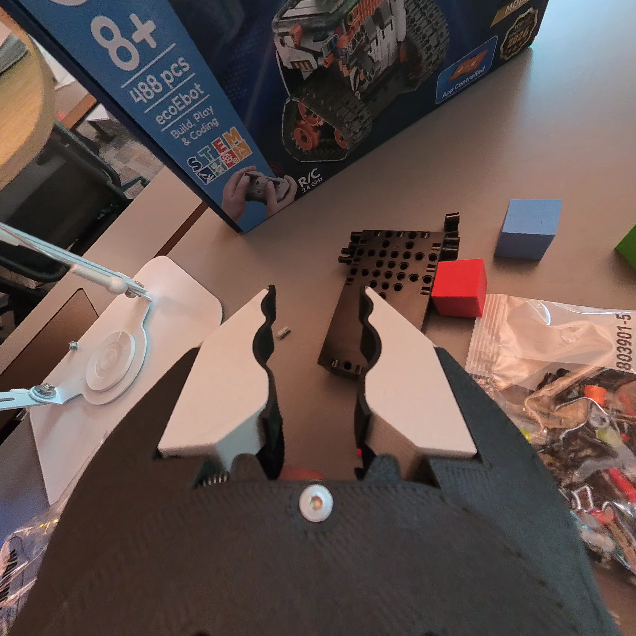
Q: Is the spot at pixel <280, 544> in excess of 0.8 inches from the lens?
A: yes
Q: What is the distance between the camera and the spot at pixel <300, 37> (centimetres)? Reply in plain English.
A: From where the picture was taken, the spot at pixel <300, 37> is about 16.9 centimetres away.
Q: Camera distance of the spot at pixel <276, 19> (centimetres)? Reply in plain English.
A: The spot at pixel <276, 19> appears at a camera distance of 15.9 centimetres.
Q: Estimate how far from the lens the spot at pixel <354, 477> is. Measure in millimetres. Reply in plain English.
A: Along the camera's viewing axis, the spot at pixel <354, 477> is 158 millimetres out.
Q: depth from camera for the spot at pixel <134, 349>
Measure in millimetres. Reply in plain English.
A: The distance between the lens and the spot at pixel <134, 349> is 262 millimetres.
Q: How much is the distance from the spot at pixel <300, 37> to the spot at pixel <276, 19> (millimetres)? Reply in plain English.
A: A string stretched from the spot at pixel <300, 37> to the spot at pixel <276, 19> would measure 18 millimetres.
